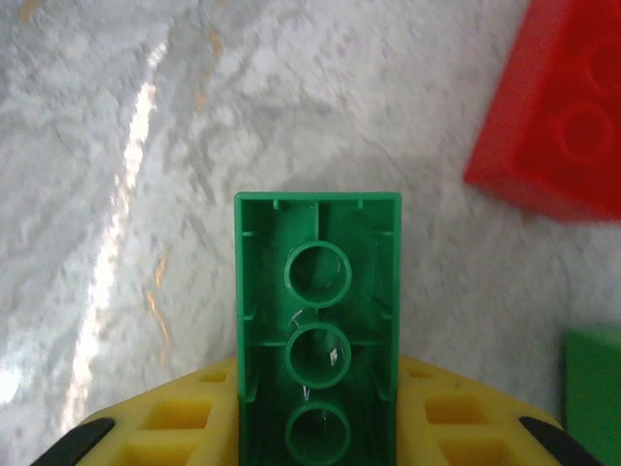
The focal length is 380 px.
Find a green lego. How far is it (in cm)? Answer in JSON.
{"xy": [318, 311], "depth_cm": 7.9}
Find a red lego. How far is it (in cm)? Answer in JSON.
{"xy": [558, 126], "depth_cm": 8.0}
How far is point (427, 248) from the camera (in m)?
0.102
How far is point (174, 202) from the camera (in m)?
0.095
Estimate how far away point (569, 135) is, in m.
0.082
